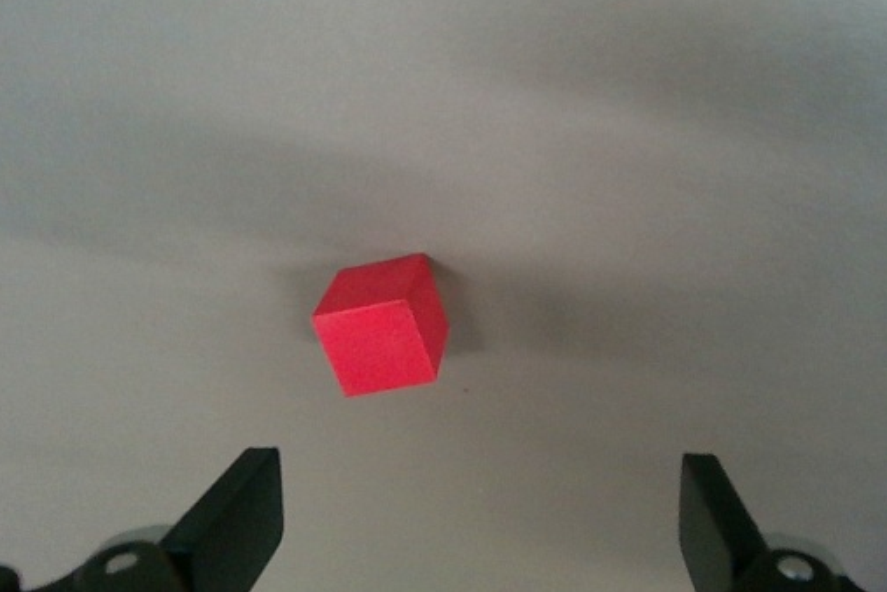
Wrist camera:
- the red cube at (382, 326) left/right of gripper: Left.
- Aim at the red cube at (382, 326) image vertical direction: Up.
